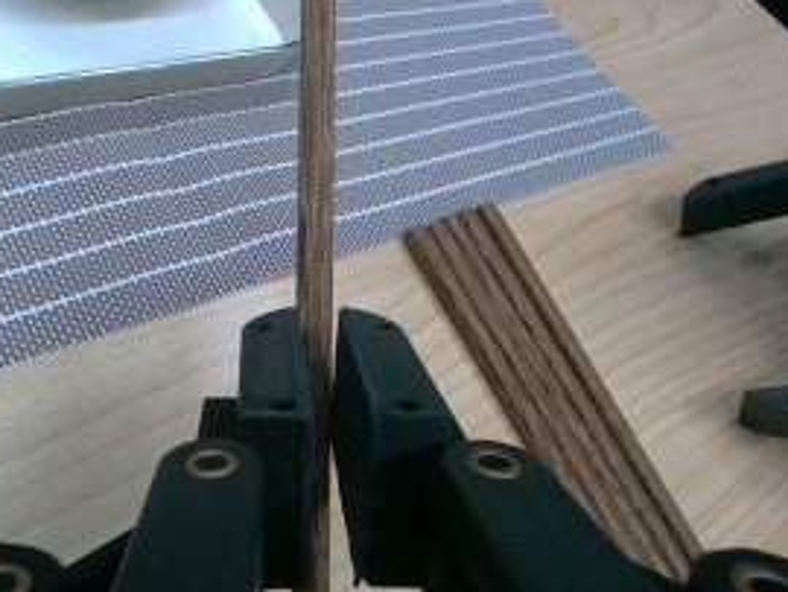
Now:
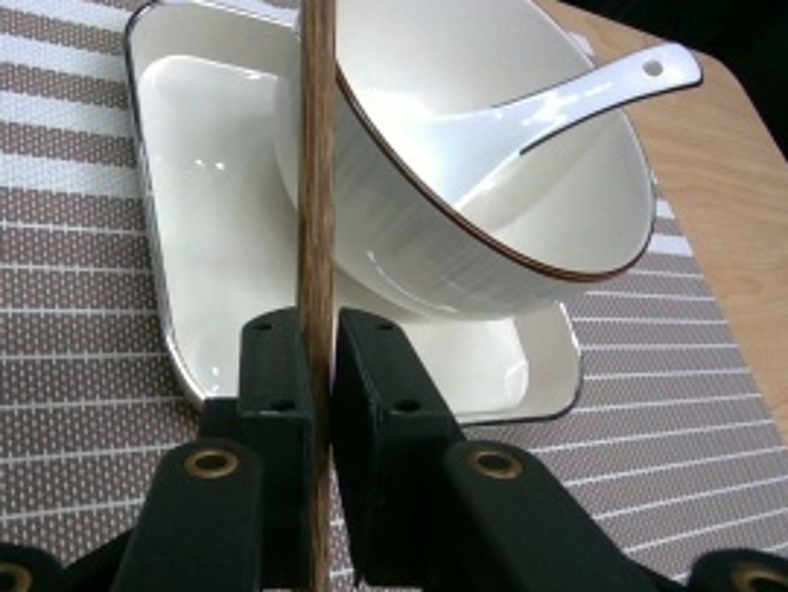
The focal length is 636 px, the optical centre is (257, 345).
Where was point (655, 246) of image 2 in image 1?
out of view
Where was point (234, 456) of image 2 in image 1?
on the gripper
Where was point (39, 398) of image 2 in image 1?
out of view
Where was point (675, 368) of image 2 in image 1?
[462, 23]
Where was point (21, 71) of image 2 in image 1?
out of view
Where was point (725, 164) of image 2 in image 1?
out of view
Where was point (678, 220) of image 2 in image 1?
out of view
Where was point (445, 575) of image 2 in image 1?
on the gripper
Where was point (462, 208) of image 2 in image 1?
out of view
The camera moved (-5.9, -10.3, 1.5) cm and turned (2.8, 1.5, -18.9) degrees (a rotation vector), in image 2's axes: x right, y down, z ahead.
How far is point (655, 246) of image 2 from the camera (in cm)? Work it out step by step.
Match in image 1: out of view, so can't triangulate
Estimated depth: about 30.7 cm
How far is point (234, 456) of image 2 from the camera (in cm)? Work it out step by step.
Match in image 1: it moves with the camera, so can't triangulate
Estimated depth: about 7.3 cm
